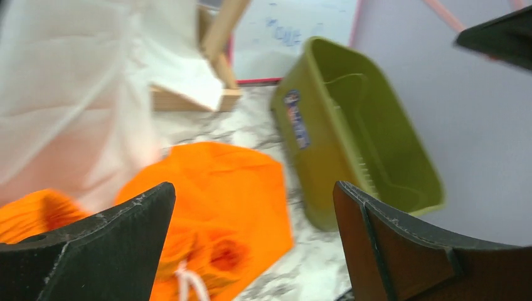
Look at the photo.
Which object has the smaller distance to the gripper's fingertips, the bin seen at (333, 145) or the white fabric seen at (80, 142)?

the white fabric

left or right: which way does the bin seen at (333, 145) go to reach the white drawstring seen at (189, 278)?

left

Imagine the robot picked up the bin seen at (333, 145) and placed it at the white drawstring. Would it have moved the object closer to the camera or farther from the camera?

closer

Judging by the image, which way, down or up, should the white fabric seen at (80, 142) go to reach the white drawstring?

down

